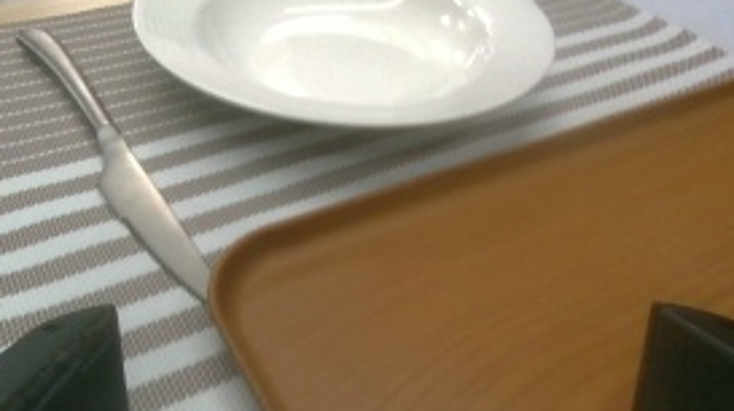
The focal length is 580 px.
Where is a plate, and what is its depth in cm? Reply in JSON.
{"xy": [337, 47], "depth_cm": 32.6}
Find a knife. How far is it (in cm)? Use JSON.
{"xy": [135, 200], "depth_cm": 23.7}
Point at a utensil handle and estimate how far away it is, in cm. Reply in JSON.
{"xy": [38, 44], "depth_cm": 30.5}
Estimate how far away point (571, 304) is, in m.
0.212
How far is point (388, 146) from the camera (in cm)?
27.6
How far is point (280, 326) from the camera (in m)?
0.197
